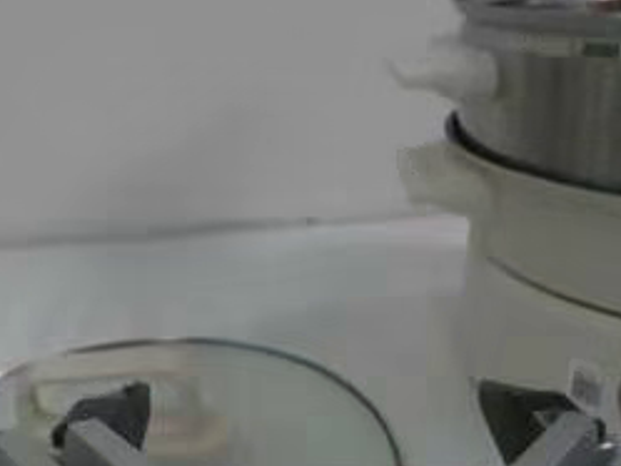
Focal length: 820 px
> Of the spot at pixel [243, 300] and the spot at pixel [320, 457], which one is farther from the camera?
The spot at pixel [243, 300]
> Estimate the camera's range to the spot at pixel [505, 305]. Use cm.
41.6 centimeters
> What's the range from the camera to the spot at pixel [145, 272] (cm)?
66.8 centimeters
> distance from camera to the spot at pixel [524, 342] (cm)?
40.7 centimeters
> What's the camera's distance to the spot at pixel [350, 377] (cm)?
50.2 centimeters
